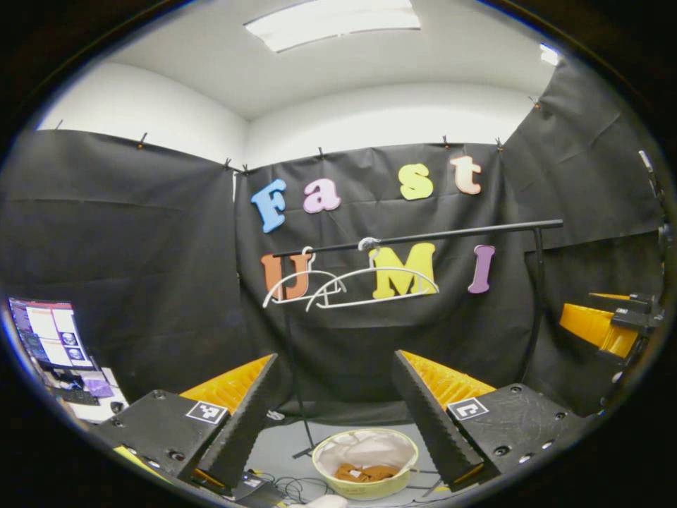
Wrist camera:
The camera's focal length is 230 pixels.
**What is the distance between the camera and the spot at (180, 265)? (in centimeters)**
91.9 centimeters.

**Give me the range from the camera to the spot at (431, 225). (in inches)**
41.0 inches.

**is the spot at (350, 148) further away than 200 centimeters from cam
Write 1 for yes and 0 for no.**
0

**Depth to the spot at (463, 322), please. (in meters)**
0.952 meters.

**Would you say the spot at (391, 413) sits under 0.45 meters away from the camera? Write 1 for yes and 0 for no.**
0

